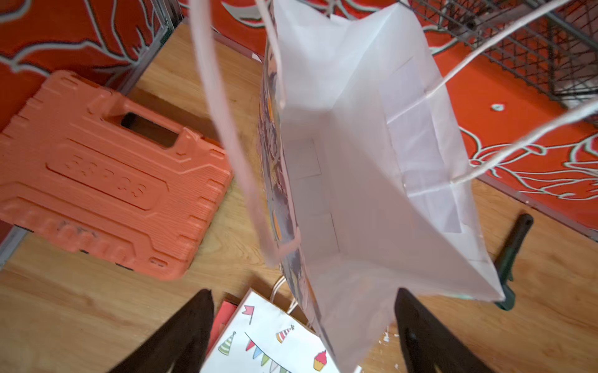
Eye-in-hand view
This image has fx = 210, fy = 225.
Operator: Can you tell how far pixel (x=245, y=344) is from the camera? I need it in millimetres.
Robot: 300
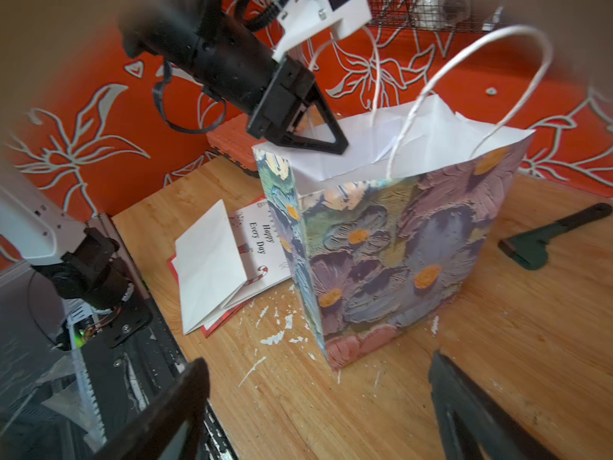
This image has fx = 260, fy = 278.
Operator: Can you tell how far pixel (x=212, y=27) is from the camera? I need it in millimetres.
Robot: 219
